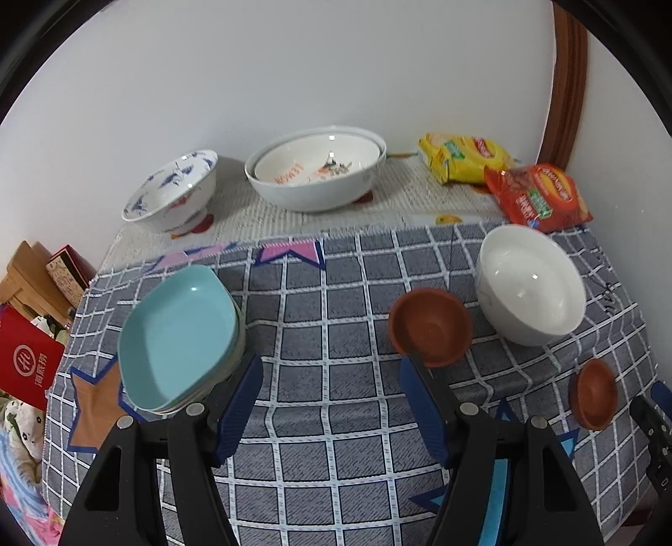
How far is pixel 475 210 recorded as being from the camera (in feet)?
1.023

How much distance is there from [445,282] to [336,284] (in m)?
0.113

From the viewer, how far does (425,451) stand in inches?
6.41

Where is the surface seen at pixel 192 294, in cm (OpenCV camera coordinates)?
(-15.4, 0.2, 25.7)

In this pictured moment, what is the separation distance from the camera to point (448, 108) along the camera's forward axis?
350 mm

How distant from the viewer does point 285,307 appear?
0.256m

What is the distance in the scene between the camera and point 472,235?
27.3 cm

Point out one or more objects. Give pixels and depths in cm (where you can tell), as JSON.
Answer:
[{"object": "plain white bowl", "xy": [529, 286], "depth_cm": 21.3}, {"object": "grey checked tablecloth", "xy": [328, 336], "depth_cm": 23.2}, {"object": "blue-patterned bowl", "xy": [172, 198]}, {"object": "small brown bowl", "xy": [431, 328], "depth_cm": 21.4}, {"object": "large white bowl", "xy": [315, 172], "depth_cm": 37.9}]

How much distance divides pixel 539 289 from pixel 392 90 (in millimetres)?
377

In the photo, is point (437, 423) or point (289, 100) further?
point (289, 100)

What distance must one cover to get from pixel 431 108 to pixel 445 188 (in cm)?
17.1

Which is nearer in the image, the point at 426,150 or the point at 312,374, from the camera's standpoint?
the point at 312,374

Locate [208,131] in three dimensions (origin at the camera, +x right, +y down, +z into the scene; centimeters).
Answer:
(-21.7, -28.3, 35.1)

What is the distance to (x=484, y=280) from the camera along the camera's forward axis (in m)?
0.182

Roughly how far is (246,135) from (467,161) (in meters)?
0.365

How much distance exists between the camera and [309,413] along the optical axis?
18.4 cm

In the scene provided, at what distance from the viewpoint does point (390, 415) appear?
0.587 ft

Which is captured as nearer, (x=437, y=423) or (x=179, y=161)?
(x=437, y=423)
